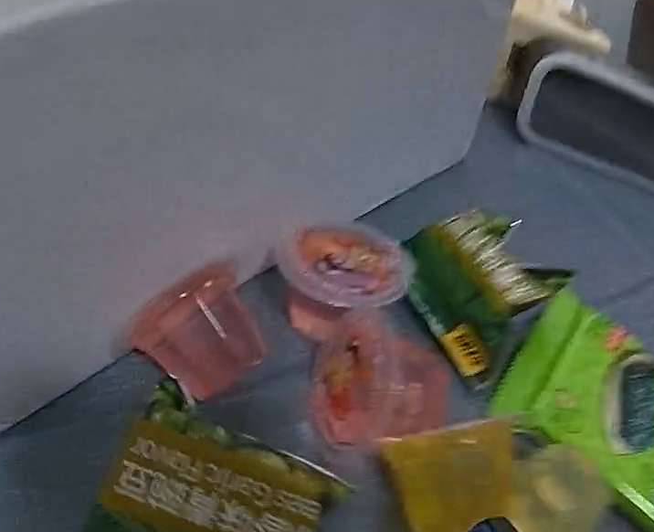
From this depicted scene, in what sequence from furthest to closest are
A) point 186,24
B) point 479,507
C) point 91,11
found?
point 479,507
point 186,24
point 91,11

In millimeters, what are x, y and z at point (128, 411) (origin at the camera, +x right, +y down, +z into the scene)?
(-63, 45, 166)

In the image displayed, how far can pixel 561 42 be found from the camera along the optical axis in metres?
0.345

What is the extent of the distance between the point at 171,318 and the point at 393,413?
0.070m

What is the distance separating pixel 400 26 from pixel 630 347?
154 mm

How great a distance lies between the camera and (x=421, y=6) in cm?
19.6

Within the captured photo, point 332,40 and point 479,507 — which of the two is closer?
point 479,507

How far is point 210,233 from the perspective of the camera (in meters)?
0.178

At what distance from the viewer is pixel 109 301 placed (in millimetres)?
158

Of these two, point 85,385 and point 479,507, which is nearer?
point 479,507

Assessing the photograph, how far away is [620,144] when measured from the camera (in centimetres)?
34.1

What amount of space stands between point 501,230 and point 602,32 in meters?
0.594

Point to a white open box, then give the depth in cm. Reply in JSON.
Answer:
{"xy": [156, 139], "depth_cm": 13.9}

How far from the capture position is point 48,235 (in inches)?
5.00

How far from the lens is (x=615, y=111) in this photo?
1.076 ft

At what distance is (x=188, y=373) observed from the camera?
0.164 meters

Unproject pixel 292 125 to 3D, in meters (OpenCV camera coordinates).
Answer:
(-0.010, -0.046, 0.180)

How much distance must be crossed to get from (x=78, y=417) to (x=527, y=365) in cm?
15.9
